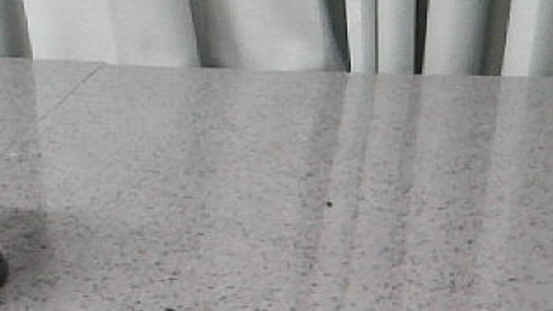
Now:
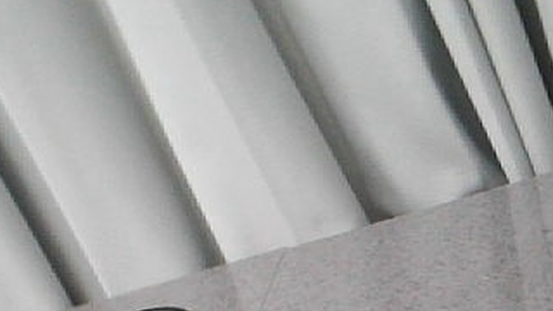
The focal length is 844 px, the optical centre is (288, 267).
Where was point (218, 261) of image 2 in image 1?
[23, 54]
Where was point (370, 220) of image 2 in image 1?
[202, 64]
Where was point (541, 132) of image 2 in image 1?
[397, 32]
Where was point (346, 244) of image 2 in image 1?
[170, 76]
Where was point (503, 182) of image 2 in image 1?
[346, 69]
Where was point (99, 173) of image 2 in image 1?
out of view
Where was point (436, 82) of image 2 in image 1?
out of view
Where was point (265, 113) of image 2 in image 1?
out of view
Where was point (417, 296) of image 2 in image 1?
[230, 136]
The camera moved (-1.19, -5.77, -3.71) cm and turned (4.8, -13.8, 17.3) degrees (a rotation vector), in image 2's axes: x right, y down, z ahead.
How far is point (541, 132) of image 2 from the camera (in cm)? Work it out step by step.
Match in image 1: (397, 32)
Lens distortion: small
Without the rotation = (397, 32) rotated by (-4.8, 13.8, -17.3) degrees = (538, 43)
Shift in y = 43 - 132 = -89 px
Pixels from centre = 43 - 267 = -224 px
Depth = (focal length * move down - pixels from centre * move ahead) / shift = (844 * (-5.77) - (-224) * (-3.71)) / (-89) = (-4869.88 - 831.04) / (-89) = -5700.92 / (-89) = 64.1 cm
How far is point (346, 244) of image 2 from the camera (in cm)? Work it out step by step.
Match in image 1: (170, 76)
Lens distortion: small
Without the rotation = (170, 76) rotated by (-4.8, 13.8, -17.3) degrees = (332, 162)
Shift in y = 162 - 244 = -82 px
Pixels from centre = 162 - 267 = -105 px
Depth = (focal length * move down - pixels from centre * move ahead) / shift = (844 * (-5.77) - (-105) * (-3.71)) / (-82) = (-4869.88 - 389.55) / (-82) = -5259.43 / (-82) = 64.1 cm
